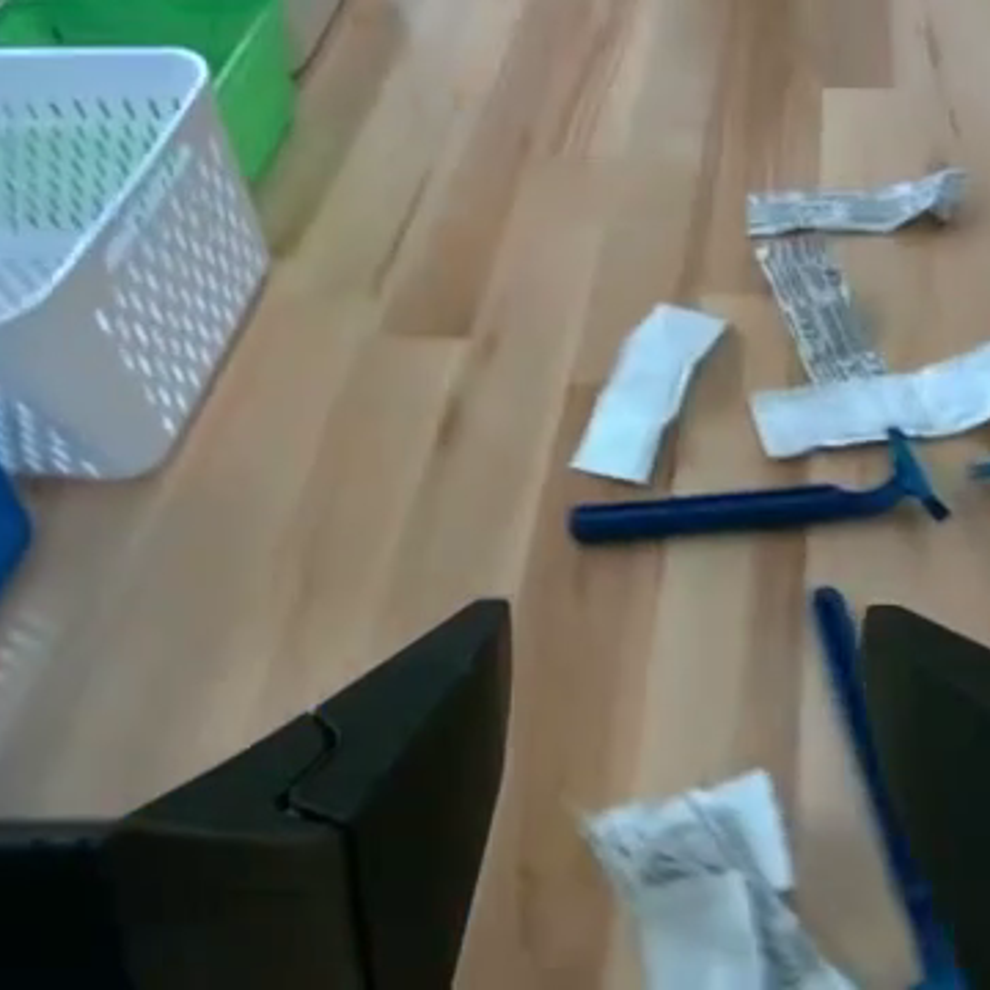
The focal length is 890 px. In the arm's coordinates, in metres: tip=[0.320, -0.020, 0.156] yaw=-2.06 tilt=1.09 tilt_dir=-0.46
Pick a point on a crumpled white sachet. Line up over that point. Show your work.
Crumpled white sachet: at (686, 853)
Spot straight below the gripper: (684, 961)
Offset right in the image ≈ 0.002 m
Offset up in the image ≈ 0.024 m
Image right, in the arm's axes = (cos(yaw), sin(yaw)) = (cos(-2.06), sin(-2.06)) = (-0.470, -0.883)
Image up, in the arm's axes = (-sin(yaw), cos(yaw)) = (0.883, -0.470)
Move = offset right × image right + offset up × image up = 0.002 × (-0.470, -0.883) + 0.024 × (0.883, -0.470) = (0.020, -0.013) m
New position = tip + move = (0.320, -0.020) + (0.020, -0.013) = (0.340, -0.033) m
Distance to move = √(0.020² + (-0.013)²) = 0.024 m
Lined up to begin with (within 0.02 m)? 0.024 ≥ 0.02, so no
